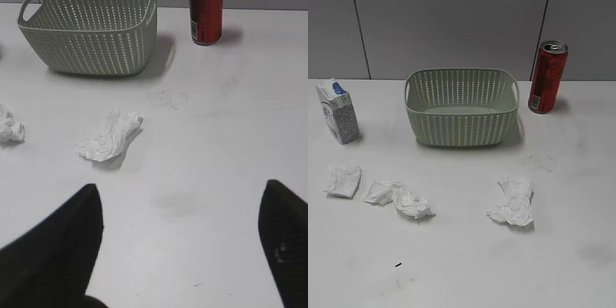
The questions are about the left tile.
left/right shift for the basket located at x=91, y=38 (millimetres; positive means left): 121
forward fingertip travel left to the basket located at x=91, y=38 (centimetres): 37.3
